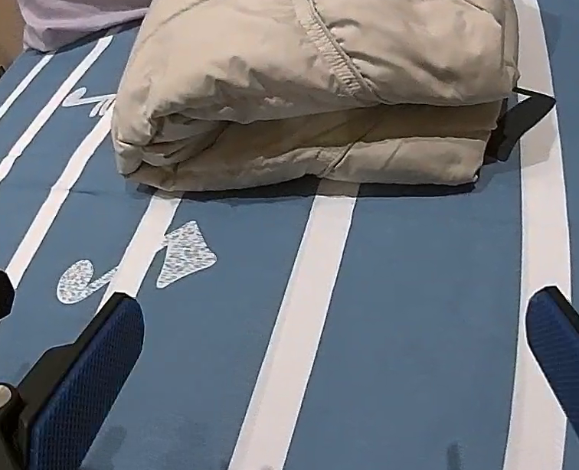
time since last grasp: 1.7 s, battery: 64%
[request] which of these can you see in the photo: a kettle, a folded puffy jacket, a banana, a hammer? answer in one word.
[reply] jacket
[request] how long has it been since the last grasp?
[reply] it's been 1.7 s since the last grasp.
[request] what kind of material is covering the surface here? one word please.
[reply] fabric
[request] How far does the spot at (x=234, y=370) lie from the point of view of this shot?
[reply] 24.1 centimeters
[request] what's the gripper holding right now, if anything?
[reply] nothing, it's empty
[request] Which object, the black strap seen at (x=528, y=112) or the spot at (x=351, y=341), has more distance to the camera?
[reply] The black strap seen at (x=528, y=112)
